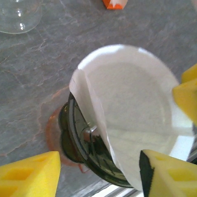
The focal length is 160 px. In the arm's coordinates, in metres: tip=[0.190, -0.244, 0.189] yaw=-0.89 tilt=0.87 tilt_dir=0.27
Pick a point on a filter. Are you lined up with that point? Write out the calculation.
Filter: at (132, 106)
Going straight down, the gripper lands at: (89, 158)
Error right in the picture ≈ 0.057 m
Error up in the picture ≈ 0.049 m
Picture right, in the arm's axes = (cos(yaw), sin(yaw)) = (cos(-0.89), sin(-0.89)) = (0.629, -0.777)
Picture up, in the arm's axes = (-sin(yaw), cos(yaw)) = (0.777, 0.629)
Move = error right * picture right + error up * picture up = 0.057 * (0.629, -0.777) + 0.049 * (0.777, 0.629) = (0.074, -0.013) m
Goal = tip + move = (0.190, -0.244) + (0.074, -0.013) = (0.264, -0.257) m
Length of the move = sqrt(0.074^2 + (-0.013)^2) = 0.075 m
Lined up (within 0.02 m)? 0.075 >= 0.02, so no
